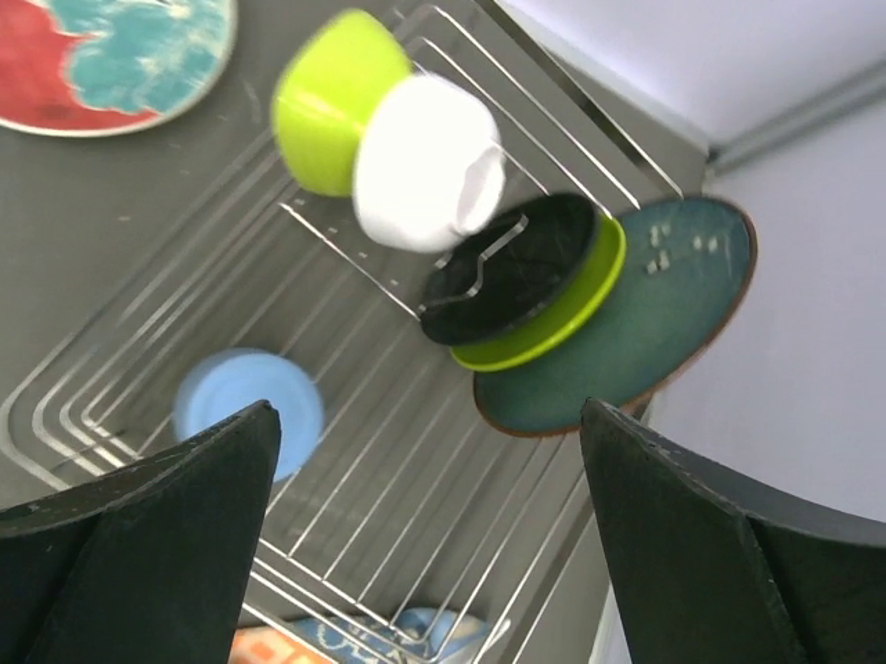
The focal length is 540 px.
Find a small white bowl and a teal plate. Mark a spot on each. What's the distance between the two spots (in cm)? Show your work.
Small white bowl: at (429, 173), depth ≈ 30.3 cm
Teal plate: at (687, 273), depth ≈ 34.1 cm
Gap in the image plane ≈ 16.9 cm
Depth gap = 34.1 - 30.3 = 3.8 cm
Total distance = sqrt(gap in the image plane^2 + depth gap^2) = sqrt(16.9^2 + 3.8^2) = 17.3 cm
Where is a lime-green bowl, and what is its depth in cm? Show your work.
Location: (518, 346)
Opposite edges: (478, 371), (625, 240)
Size in the image = sqrt((625 - 478)^2 + (371 - 240)^2) = 197 px
True size ≈ 12.7 cm
Depth = focal length * true size / size in the image = 540 * 12.7 / 197 = 34.8 cm
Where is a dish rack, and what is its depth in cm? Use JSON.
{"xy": [417, 508], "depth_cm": 42.5}
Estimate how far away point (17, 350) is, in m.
0.34
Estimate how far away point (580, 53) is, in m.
0.55
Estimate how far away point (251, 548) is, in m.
0.12
